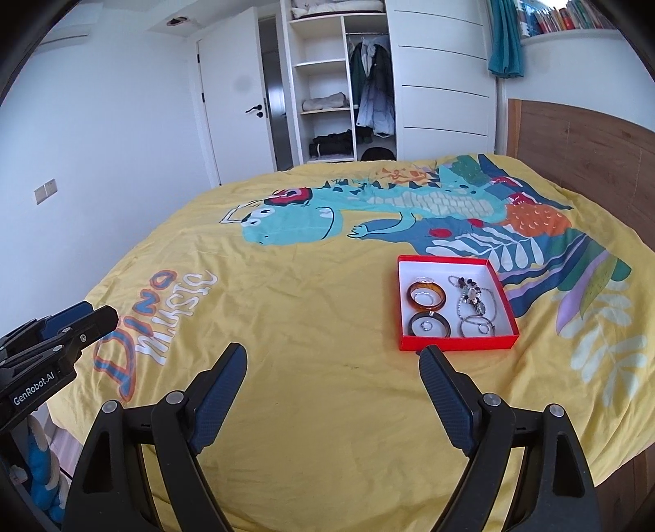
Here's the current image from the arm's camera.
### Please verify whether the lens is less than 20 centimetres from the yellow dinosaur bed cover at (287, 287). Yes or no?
no

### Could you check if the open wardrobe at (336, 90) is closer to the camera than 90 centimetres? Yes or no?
no

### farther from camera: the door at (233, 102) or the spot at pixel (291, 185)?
the door at (233, 102)

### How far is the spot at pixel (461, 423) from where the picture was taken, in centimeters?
approx. 6.8 centimetres

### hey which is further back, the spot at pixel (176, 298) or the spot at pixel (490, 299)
the spot at pixel (176, 298)

